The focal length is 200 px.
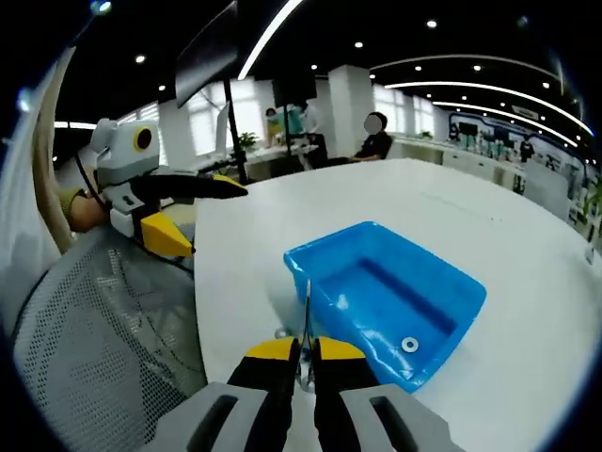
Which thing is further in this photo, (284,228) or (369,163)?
(369,163)

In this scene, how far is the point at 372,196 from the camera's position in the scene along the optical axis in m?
0.468

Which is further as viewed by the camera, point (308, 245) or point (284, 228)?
point (284, 228)

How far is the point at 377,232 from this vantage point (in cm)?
22.1

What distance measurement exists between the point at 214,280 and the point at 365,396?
0.251 meters

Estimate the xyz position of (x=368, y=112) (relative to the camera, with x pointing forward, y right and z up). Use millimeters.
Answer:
(3201, 1279, 2534)

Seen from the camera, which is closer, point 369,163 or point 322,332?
point 322,332

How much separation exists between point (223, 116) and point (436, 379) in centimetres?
103.3

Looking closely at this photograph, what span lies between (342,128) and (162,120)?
3760 millimetres

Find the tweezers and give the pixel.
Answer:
(307,315)

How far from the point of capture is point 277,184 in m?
0.654

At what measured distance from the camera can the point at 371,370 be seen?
0.064 metres

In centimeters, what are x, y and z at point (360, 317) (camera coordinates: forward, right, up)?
(17.7, 5.5, -7.5)

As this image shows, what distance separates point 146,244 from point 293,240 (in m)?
0.233

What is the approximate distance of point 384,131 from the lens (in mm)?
1750

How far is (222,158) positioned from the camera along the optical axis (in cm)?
71.2

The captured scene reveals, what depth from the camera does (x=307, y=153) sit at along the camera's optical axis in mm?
2187

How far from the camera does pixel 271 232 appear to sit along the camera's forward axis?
0.358 metres
